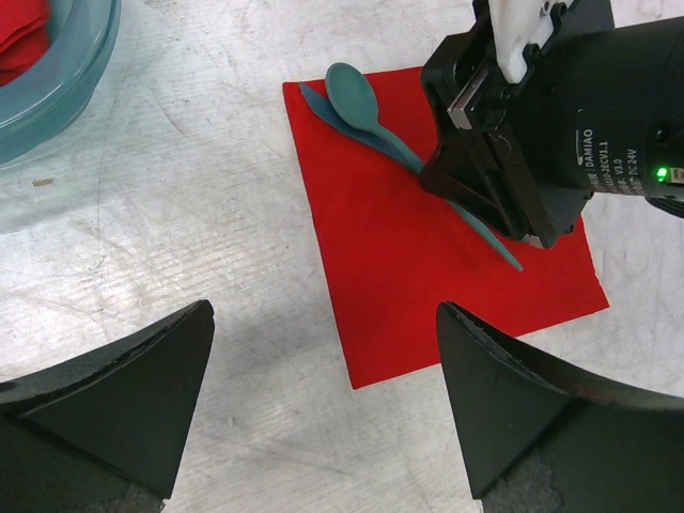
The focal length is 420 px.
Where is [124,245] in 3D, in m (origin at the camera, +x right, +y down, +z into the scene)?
(-0.122, -0.009, 0.237)

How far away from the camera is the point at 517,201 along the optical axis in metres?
0.189

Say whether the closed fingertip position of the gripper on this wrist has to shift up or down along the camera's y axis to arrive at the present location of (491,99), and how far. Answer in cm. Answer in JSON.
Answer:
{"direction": "up", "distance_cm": 7.0}

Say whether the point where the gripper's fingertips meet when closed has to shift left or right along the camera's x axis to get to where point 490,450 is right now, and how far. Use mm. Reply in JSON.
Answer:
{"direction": "right", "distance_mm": 40}

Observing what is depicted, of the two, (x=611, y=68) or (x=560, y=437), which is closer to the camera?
(x=560, y=437)

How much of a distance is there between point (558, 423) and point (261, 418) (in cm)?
20.8

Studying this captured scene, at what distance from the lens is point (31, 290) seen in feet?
0.731

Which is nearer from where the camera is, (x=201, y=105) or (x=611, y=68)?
(x=611, y=68)

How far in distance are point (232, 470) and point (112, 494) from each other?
172mm

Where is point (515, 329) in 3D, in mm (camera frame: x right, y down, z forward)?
(123, 48, 293)

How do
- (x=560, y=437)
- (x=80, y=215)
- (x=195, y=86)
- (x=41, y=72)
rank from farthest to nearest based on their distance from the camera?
(x=195, y=86)
(x=80, y=215)
(x=41, y=72)
(x=560, y=437)

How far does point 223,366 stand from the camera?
0.800 ft

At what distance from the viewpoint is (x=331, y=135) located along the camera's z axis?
0.897ft

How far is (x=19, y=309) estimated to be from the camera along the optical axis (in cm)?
22.1

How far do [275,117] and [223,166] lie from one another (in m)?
0.046

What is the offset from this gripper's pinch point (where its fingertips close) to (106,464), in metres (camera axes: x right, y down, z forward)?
(-0.041, 0.023, -0.068)

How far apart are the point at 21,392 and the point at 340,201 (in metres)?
0.216

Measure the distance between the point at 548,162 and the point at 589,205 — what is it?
0.660ft

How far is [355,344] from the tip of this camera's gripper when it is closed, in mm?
120

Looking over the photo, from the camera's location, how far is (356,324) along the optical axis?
0.869ft

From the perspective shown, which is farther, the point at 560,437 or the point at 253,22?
the point at 253,22

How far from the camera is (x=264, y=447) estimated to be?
0.245 metres

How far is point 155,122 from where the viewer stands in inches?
9.75

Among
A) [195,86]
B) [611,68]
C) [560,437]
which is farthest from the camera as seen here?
[195,86]

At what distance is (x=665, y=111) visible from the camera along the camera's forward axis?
0.401 feet

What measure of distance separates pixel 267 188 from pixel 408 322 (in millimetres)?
124

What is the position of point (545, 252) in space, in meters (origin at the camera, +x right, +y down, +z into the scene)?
(0.151, -0.006, 0.306)
